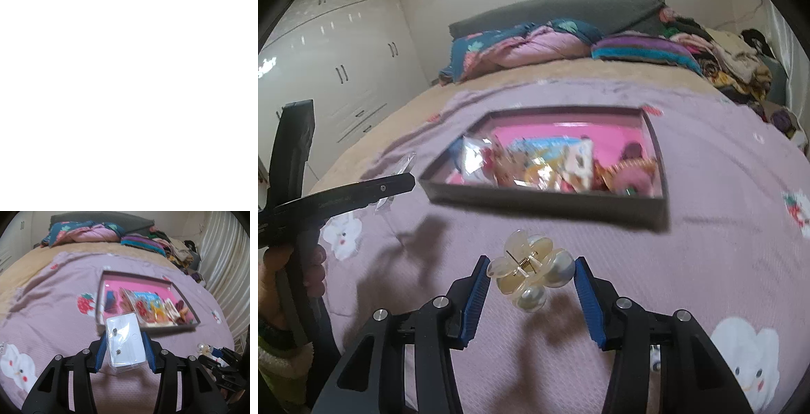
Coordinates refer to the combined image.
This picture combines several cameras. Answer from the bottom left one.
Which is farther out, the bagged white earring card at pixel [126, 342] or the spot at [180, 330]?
The spot at [180, 330]
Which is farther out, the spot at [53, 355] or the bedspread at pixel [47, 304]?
The bedspread at pixel [47, 304]
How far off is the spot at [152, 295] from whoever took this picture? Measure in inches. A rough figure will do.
13 inches
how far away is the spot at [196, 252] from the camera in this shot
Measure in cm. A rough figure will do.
133 centimeters
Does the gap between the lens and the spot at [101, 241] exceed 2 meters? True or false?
False
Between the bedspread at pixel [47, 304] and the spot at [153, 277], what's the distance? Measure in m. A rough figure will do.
0.39 meters
